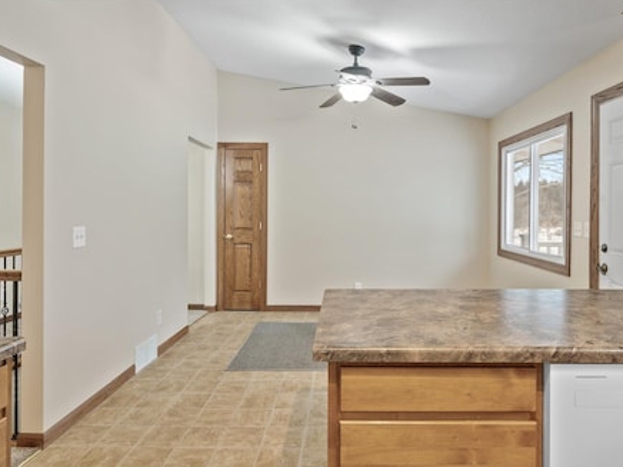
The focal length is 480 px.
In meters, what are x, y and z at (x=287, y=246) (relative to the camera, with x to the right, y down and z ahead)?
(-0.27, 0.15, 6.01)

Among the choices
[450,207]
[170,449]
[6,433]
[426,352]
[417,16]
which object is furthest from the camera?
[450,207]

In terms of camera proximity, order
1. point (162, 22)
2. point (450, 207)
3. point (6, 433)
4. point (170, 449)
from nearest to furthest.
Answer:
point (6, 433) → point (170, 449) → point (162, 22) → point (450, 207)

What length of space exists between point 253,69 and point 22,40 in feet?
10.9

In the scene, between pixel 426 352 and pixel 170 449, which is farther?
pixel 170 449

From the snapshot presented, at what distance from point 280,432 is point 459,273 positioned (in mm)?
3693

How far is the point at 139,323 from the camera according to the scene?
3.96 m

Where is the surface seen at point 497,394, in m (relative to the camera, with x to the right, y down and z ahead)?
(0.52, 0.45, 1.30)

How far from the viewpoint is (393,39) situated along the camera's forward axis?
3.73m

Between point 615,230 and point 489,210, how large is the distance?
2.73m

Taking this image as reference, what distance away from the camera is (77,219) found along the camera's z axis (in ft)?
10.1

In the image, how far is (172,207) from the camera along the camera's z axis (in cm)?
464

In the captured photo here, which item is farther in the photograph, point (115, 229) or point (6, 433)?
point (115, 229)

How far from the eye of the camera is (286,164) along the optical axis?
5.96 meters

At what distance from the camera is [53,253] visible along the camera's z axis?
9.30ft

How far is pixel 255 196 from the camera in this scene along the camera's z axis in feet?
19.7

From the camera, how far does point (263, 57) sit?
16.5 feet

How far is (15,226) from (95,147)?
142 inches

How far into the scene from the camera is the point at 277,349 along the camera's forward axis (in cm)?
446

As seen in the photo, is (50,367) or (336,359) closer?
(336,359)

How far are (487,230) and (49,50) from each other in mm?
4830

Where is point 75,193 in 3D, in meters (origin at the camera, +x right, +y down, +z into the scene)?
(-1.38, -0.24, 3.03)

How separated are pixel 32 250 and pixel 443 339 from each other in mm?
2314
